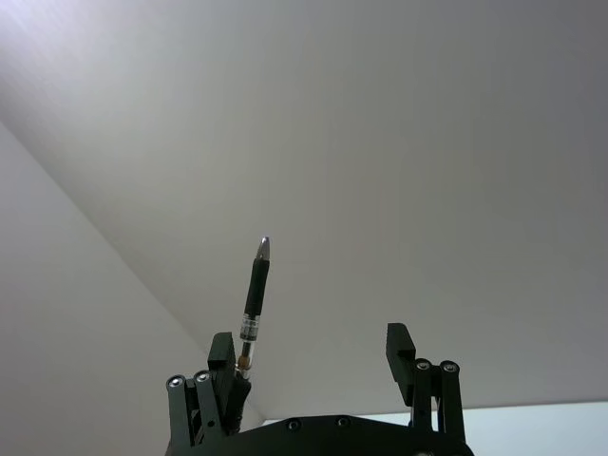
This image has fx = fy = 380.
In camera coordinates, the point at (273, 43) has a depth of 33.6 centimeters.
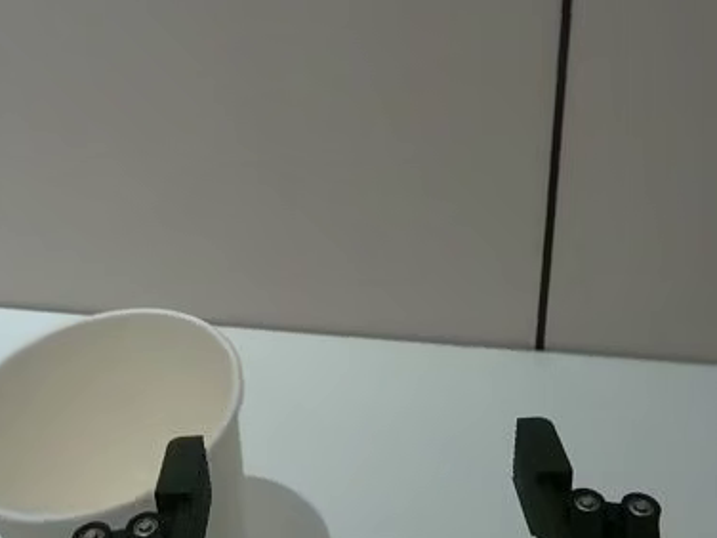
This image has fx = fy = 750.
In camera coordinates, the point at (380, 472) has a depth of 35.9 centimeters.
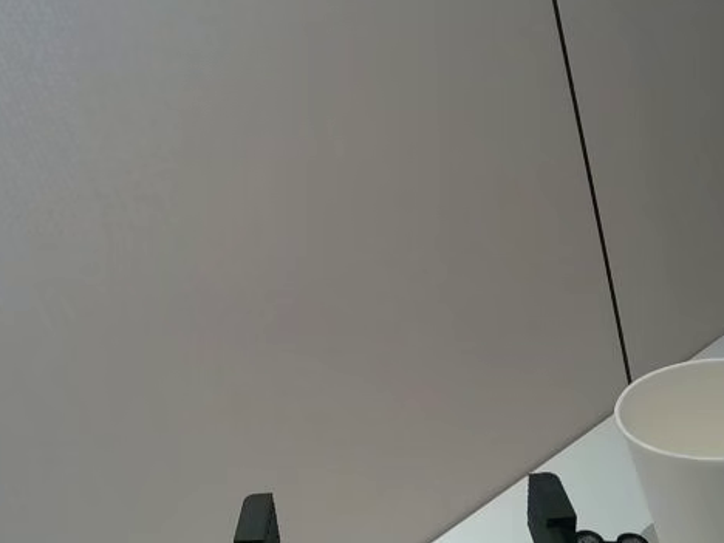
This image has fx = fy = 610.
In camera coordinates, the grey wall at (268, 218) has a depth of 33.9 centimeters.
